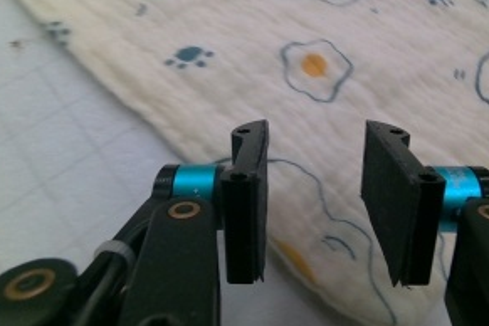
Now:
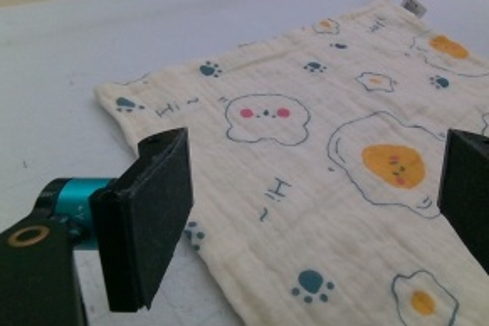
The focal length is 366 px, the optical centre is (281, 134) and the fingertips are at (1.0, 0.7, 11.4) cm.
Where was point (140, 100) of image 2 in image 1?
out of view
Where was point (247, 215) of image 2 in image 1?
[122, 12]
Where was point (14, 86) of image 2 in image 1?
out of view
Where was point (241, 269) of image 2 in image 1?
[110, 53]
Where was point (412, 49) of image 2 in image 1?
out of view
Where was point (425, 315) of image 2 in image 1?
[314, 76]
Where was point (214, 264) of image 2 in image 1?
[82, 53]
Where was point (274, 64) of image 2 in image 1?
out of view
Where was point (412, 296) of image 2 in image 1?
[304, 59]
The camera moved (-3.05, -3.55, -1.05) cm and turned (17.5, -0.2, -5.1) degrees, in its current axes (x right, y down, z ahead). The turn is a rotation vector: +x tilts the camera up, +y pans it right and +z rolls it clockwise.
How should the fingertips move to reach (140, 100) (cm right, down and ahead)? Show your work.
Same point in image 1: out of view, so can't triangulate
Estimated depth ≈ 22.9 cm
Right of the camera = (x - centre x) · depth / focal length = (140 - 281) · 22.9 / 366 = -8.8 cm
Down from the camera = (y - centre y) · depth / focal length = (100 - 134) · 22.9 / 366 = -2.1 cm
Offset = (right, down, depth) - fingertips = (-8.8, -2.1, 22.9) - (1.0, 0.7, 11.4) = (-9.8, -2.8, 11.5) cm
Between the fingers? no
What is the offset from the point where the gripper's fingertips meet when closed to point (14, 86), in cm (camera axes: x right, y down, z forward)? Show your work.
Same point in image 1: out of view, so can't triangulate
Estimated depth ≈ 22.5 cm
Right of the camera ≈ -16.6 cm
Down from the camera ≈ -3.0 cm
Offset = (right, down, depth) - fingertips = (-16.6, -3.0, 22.5) - (1.0, 0.7, 11.4) = (-17.6, -3.7, 11.1) cm
Between the fingers? no
